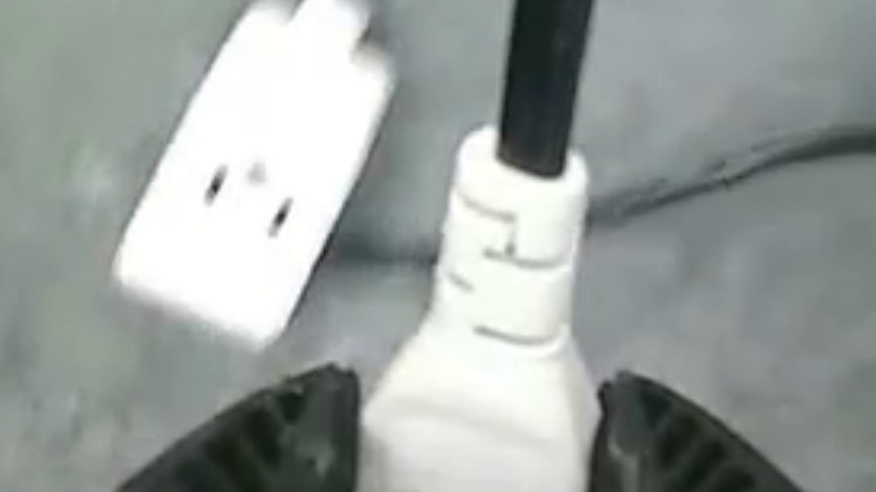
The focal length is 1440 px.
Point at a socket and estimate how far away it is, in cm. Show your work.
Pixel: (257, 167)
Edge pixels: (187, 109), (350, 191)
Span in the image = √((350 − 187)² + (191 − 109)²) = 182 px
Actual span ≈ 3.0 cm
Distance from the camera = focal length × actual span ÷ span in the image = 1440 × 3.0 ÷ 182 = 23.7 cm
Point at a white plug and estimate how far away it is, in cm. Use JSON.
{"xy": [474, 487], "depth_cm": 12.6}
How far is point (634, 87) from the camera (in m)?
0.271
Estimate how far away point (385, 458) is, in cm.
12.7
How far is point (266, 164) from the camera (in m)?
0.237
